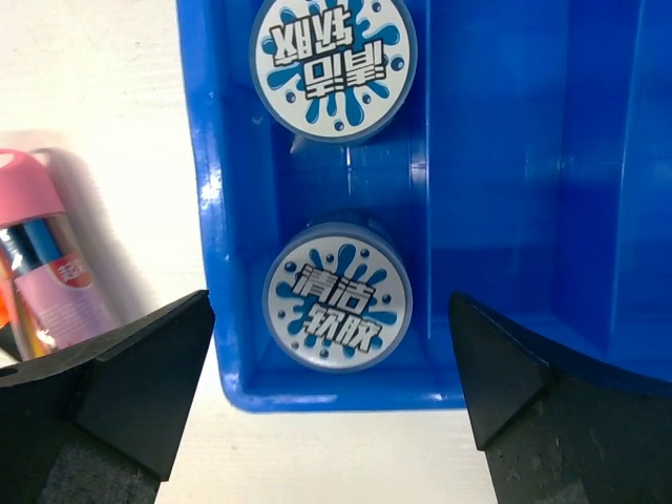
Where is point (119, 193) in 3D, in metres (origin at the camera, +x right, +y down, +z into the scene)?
(-0.135, -0.033, 0.244)

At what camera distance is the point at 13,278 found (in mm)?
215

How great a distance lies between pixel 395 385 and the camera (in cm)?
17.4

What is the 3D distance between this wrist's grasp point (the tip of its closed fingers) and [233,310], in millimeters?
43

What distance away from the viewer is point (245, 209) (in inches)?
6.94

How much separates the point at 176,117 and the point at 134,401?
183 mm

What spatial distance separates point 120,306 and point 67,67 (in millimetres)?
142

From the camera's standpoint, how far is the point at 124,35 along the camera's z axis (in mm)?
226

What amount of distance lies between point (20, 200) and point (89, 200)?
0.120ft

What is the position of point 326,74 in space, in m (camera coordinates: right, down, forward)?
(-0.007, -0.066, 0.156)

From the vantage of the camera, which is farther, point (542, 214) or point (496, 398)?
point (542, 214)

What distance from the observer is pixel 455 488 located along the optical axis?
27.7 cm

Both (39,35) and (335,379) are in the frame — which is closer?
(335,379)

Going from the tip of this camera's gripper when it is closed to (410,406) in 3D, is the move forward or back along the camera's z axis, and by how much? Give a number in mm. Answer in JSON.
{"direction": "forward", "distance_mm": 22}

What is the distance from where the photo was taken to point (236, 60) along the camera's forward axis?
166 mm

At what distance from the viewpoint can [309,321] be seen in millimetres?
176

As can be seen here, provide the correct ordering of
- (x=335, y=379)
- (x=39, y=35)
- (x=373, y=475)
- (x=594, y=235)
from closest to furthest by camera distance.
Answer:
(x=335, y=379), (x=594, y=235), (x=39, y=35), (x=373, y=475)

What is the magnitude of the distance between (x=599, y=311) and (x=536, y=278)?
0.144ft

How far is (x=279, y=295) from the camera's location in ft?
0.57

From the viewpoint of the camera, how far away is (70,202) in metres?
0.25

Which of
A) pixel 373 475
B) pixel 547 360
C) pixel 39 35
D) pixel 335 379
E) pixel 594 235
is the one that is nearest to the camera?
pixel 547 360

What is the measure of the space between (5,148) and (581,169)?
0.32 meters

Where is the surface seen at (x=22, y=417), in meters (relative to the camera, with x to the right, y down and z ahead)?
(-0.050, 0.026, 0.063)

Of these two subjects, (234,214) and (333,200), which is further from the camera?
(333,200)

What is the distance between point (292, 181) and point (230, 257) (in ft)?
0.27

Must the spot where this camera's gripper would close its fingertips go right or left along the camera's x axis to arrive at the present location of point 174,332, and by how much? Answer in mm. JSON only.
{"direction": "left", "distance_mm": 43}

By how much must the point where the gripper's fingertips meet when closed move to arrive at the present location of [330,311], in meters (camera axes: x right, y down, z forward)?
(0.000, 0.007, 0.025)
